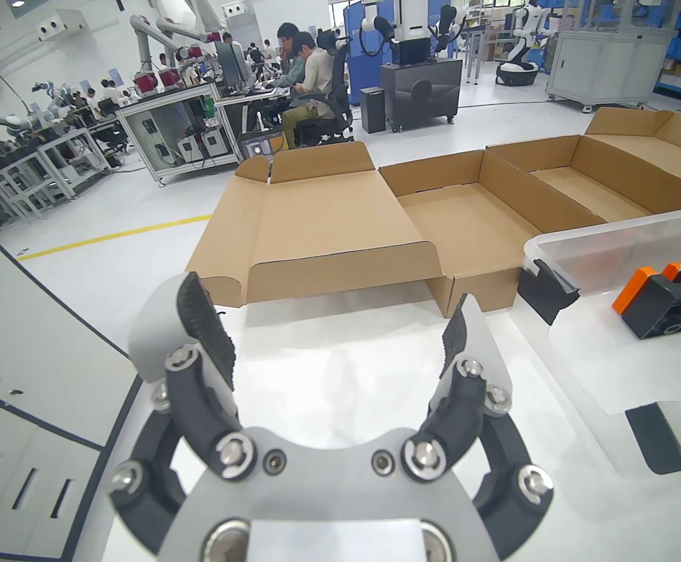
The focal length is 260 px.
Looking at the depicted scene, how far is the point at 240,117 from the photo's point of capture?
2624mm

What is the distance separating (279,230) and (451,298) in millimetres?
237

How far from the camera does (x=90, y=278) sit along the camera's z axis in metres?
1.858

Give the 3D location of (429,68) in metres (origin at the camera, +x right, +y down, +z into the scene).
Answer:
(1.103, -2.360, 2.648)

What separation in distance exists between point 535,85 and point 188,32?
527.2 cm

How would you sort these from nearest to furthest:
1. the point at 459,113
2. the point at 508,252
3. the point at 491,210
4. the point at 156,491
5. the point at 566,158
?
1. the point at 156,491
2. the point at 508,252
3. the point at 491,210
4. the point at 566,158
5. the point at 459,113

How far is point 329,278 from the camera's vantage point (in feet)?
0.856

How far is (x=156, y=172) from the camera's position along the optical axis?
3003 millimetres

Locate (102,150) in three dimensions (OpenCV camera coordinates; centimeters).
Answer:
(-413.2, -243.3, 434.6)

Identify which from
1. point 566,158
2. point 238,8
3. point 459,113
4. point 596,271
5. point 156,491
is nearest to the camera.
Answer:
point 156,491

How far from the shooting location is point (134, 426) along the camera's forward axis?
1070mm

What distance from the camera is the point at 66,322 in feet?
2.868

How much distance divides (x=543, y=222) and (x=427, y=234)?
166mm

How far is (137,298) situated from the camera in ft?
5.275

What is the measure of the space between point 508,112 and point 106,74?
7603mm

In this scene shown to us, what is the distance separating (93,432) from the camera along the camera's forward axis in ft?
2.777

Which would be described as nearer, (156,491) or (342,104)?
(156,491)

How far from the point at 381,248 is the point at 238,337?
21.5 centimetres

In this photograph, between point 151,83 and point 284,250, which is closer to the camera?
point 284,250

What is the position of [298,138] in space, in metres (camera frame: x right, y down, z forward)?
(-0.321, -1.538, 2.641)

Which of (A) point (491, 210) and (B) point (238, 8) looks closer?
(A) point (491, 210)

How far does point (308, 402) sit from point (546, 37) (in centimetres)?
655.0

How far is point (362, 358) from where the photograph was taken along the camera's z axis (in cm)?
28.3
